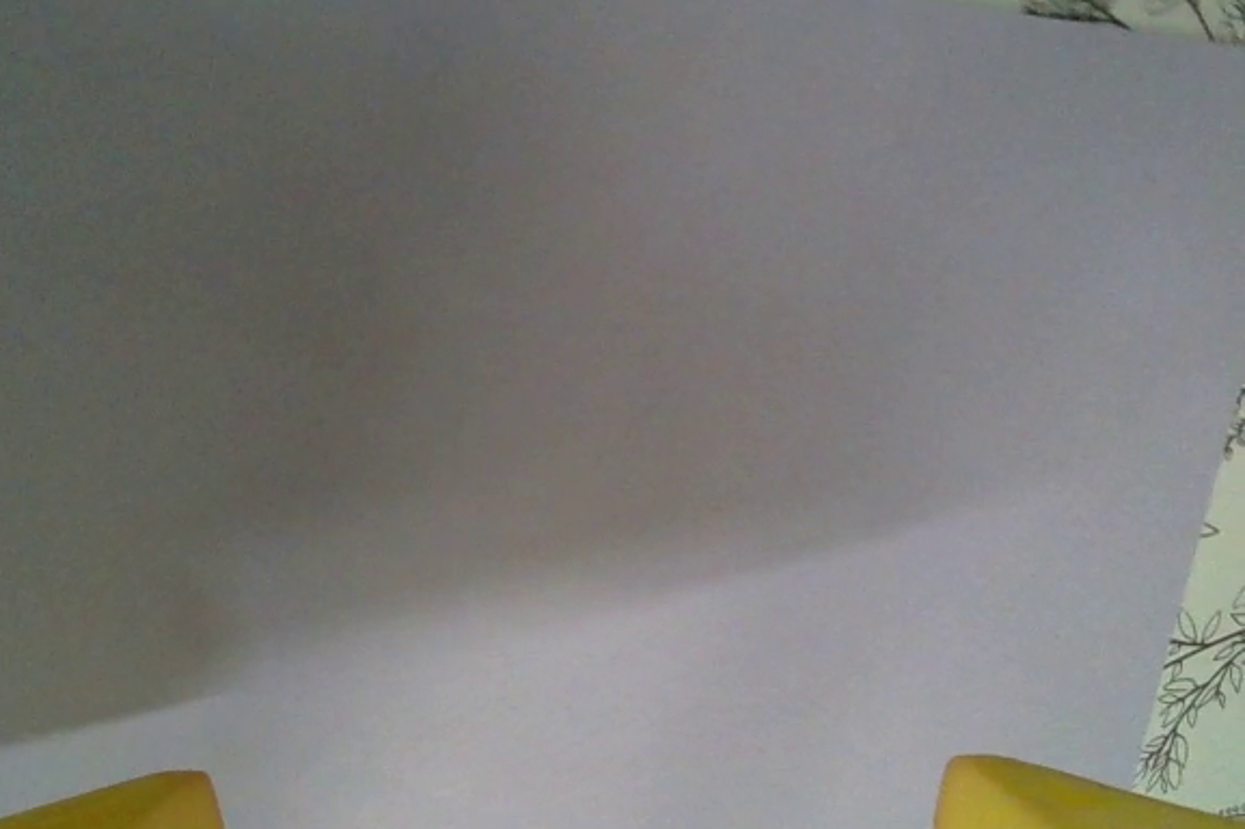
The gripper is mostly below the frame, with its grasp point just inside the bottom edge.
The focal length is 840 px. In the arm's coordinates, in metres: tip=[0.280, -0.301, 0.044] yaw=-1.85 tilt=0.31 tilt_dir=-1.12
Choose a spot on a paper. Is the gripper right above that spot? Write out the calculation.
Paper: pixel (555, 411)
Where the gripper would land: (530, 693)
Offset right in the picture ~ 0.005 m
Offset up in the picture ~ 0.041 m
Picture right, in the arm's axes = (cos(yaw), sin(yaw)) = (cos(-1.85), sin(-1.85)) = (-0.276, -0.961)
Picture up, in the arm's axes = (-sin(yaw), cos(yaw)) = (0.961, -0.276)
Move = offset right * picture right + offset up * picture up = 0.005 * (-0.276, -0.961) + 0.041 * (0.961, -0.276) = (0.038, -0.016) m
Goal = tip + move = (0.280, -0.301) + (0.038, -0.016) = (0.318, -0.317) m
Length of the move = sqrt(0.038**2 + (-0.016)**2) = 0.041 m
Lined up (within 0.02 m)? 0.041 >= 0.02, so no
